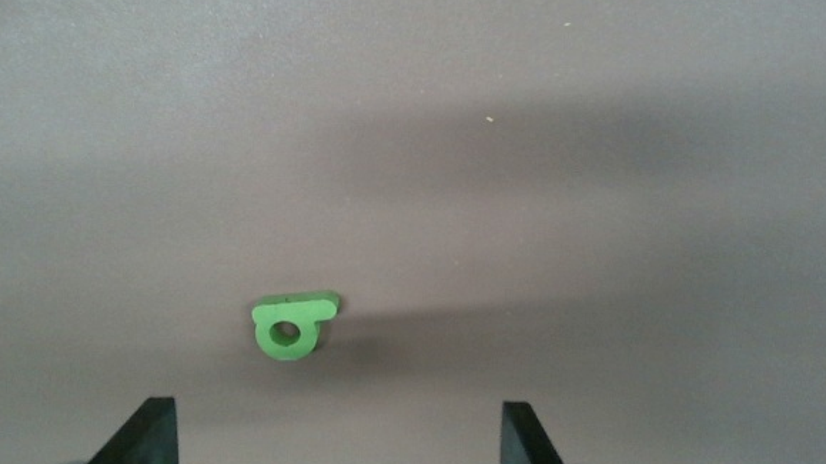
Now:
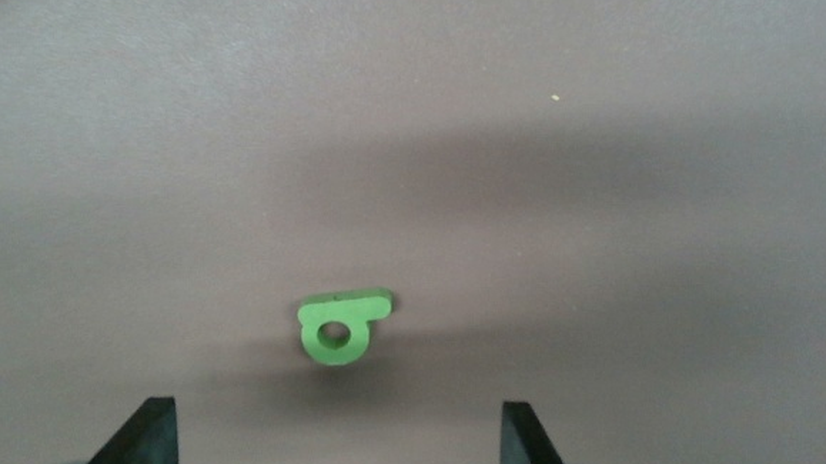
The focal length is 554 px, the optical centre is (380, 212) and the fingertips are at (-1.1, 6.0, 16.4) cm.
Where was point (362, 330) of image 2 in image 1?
[310, 330]
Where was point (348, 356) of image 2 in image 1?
[298, 353]
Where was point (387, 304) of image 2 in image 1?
[332, 307]
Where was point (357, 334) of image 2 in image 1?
[306, 334]
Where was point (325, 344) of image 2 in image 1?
[278, 341]
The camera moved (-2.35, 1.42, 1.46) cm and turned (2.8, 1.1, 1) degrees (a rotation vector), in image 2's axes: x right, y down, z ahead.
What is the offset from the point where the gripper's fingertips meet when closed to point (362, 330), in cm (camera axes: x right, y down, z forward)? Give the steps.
Match in image 1: (310, 330)
Lens distortion: small
Corrected for the turn = (310, 330) rotated by (-2.8, -1.1, -1) degrees = (301, 360)
Shift in x = 301 - 362 = -61 px
Pixels from centre = 301 - 380 = -79 px
Depth = (focal length * move right - pixels from centre * move ahead) / shift = (554 * (-2.35) - (-79) * 1.46) / (-61) = (-1301.9 - (-115.34)) / (-61) = -1186.56 / (-61) = 19.5 cm
Right of the camera = (x - centre x) * depth / focal length = (362 - 380) * 19.5 / 554 = -0.6 cm
Down from the camera = (y - centre y) * depth / focal length = (330 - 212) * 19.5 / 554 = 4.2 cm
From the fingertips = (right, down, depth) - fingertips = (-0.6, 4.2, 19.5) - (-1.1, 6.0, 16.4) = (0.5, -1.8, 3.1) cm
Between the fingers? no
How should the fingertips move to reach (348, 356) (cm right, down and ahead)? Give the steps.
Match in image 1: (298, 353)
Lens distortion: small
Corrected for the turn = (298, 353) rotated by (-2.8, -1.1, -1) degrees = (289, 384)
Shift in x = 289 - 348 = -59 px
Pixels from centre = 289 - 380 = -91 px
Depth = (focal length * move right - pixels from centre * move ahead) / shift = (554 * (-2.35) - (-91) * 1.46) / (-59) = (-1301.9 - (-132.86)) / (-59) = -1169.04 / (-59) = 19.8 cm
Right of the camera = (x - centre x) * depth / focal length = (348 - 380) * 19.8 / 554 = -1.1 cm
Down from the camera = (y - centre y) * depth / focal length = (356 - 212) * 19.8 / 554 = 5.1 cm
From the fingertips = (right, down, depth) - fingertips = (-1.1, 5.1, 19.8) - (-1.1, 6.0, 16.4) = (0.0, -0.9, 3.4) cm
Between the fingers? no
